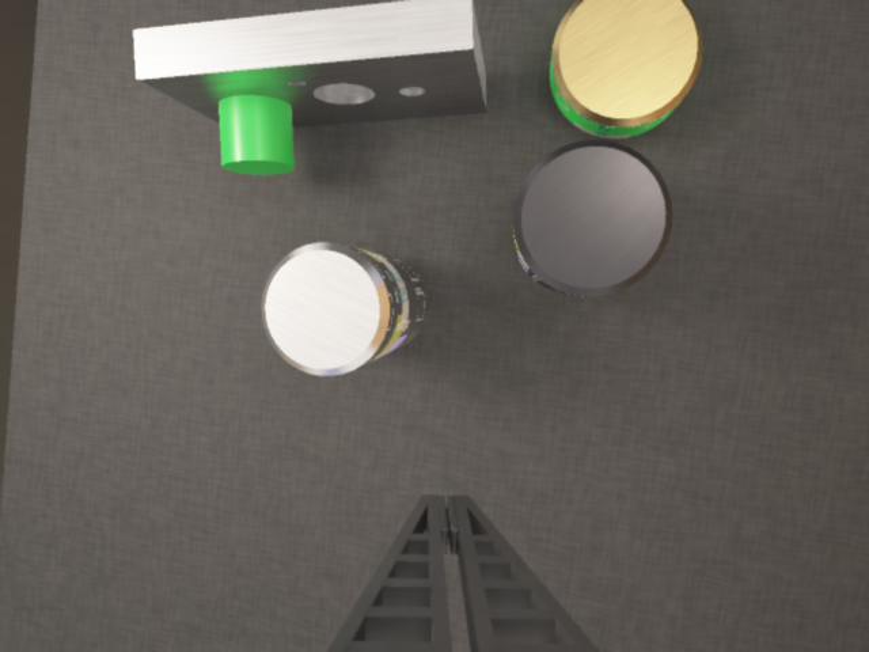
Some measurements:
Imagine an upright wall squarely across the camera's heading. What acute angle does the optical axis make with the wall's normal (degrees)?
approximately 81 degrees
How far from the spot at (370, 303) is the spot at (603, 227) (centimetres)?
approximately 11.6cm
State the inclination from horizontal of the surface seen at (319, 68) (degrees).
approximately 88 degrees
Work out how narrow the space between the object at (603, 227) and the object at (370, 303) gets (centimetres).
approximately 6.6cm
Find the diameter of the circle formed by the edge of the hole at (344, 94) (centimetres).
approximately 3.5cm
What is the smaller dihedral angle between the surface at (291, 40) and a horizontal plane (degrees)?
approximately 0 degrees
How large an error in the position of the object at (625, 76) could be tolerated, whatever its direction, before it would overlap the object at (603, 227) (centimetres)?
approximately 2.8cm
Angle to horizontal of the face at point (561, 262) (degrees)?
approximately 0 degrees
